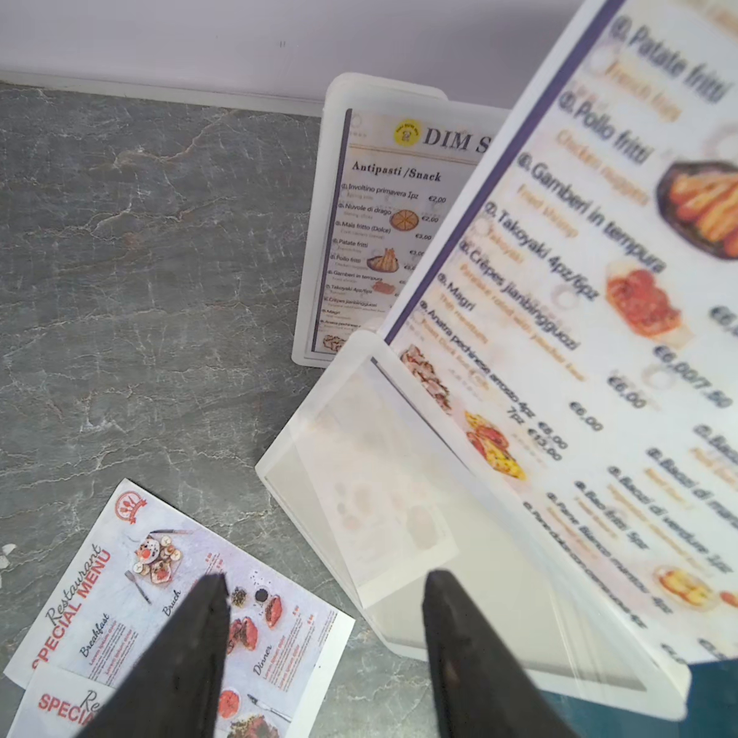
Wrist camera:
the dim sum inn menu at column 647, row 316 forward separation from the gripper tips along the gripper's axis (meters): 0.037
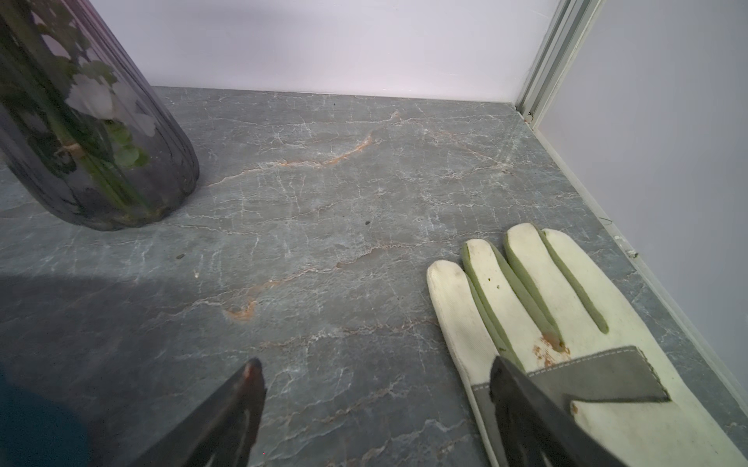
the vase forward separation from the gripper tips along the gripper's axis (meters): 0.107
